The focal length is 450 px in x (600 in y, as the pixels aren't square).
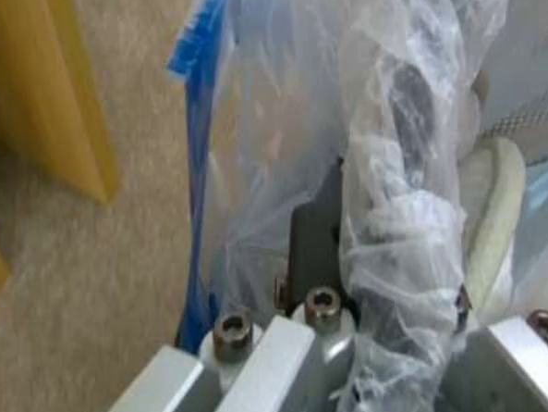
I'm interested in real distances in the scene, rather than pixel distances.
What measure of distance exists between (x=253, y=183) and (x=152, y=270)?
0.358 meters

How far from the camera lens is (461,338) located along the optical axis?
0.300ft

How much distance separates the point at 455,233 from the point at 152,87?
1.829 feet

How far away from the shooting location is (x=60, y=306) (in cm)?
45.8

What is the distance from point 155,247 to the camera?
49.7cm

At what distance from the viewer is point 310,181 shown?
0.447ft

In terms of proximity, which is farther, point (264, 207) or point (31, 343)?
point (31, 343)

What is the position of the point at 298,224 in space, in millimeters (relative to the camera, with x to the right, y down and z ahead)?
(7, 4, 119)

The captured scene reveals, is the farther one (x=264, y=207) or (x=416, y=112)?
(x=264, y=207)

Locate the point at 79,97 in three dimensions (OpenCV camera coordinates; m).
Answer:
(-0.175, -0.074, 0.423)

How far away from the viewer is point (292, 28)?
13.3cm

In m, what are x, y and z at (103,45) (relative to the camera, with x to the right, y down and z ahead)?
(-0.229, -0.162, 0.629)

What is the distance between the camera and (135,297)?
468mm

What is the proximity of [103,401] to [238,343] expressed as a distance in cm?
37.3

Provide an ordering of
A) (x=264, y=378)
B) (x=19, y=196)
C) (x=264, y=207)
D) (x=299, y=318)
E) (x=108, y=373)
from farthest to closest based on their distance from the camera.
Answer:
(x=19, y=196), (x=108, y=373), (x=264, y=207), (x=299, y=318), (x=264, y=378)

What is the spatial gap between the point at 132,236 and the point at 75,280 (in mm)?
64

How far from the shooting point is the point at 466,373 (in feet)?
0.295

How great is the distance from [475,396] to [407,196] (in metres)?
0.033

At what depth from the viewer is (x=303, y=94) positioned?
0.131 metres

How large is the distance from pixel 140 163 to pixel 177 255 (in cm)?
10.6

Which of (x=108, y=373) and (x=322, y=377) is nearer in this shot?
(x=322, y=377)

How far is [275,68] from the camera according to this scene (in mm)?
142

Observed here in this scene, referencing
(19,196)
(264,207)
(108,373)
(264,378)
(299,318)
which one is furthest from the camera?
(19,196)
